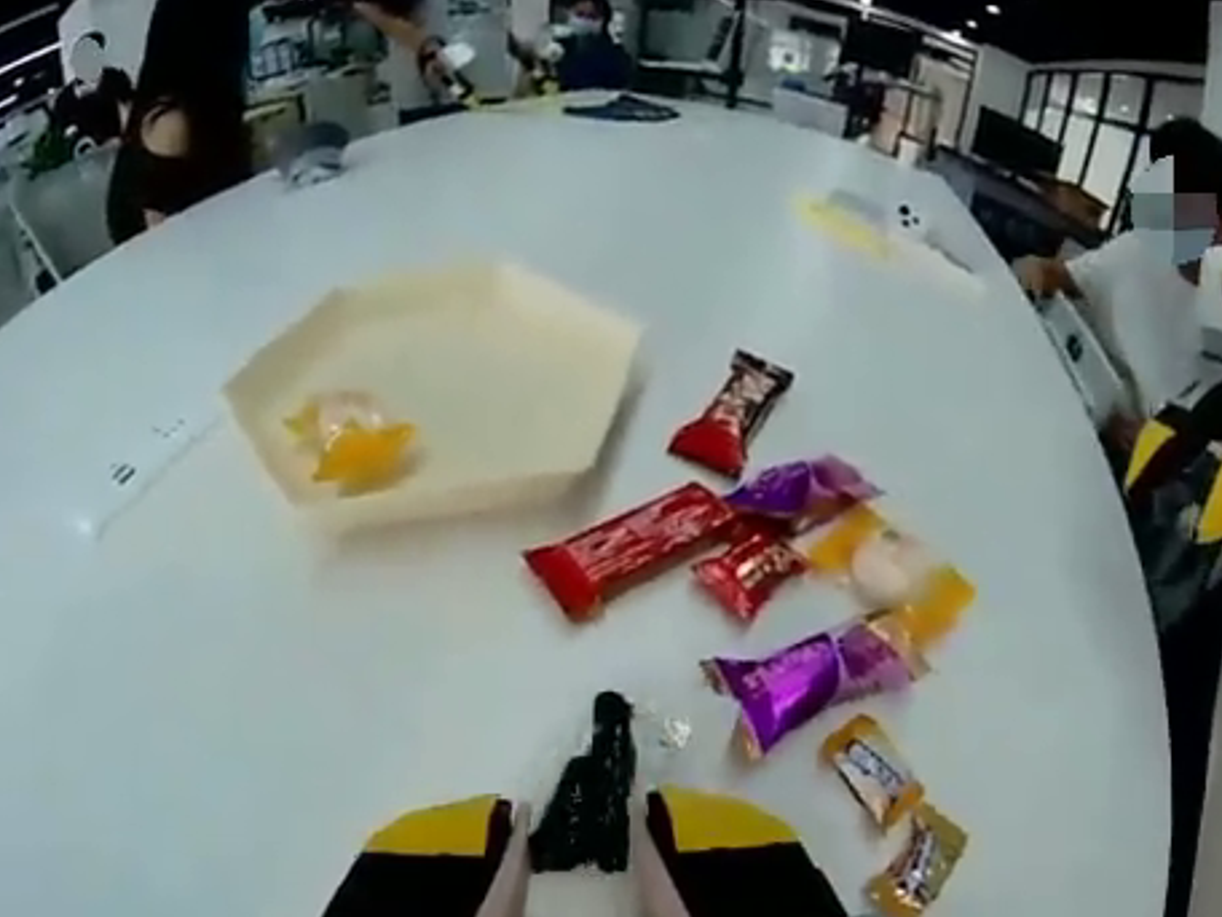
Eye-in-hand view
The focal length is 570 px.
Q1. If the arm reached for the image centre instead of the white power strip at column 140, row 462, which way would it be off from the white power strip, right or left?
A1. right

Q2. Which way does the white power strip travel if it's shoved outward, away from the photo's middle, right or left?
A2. left

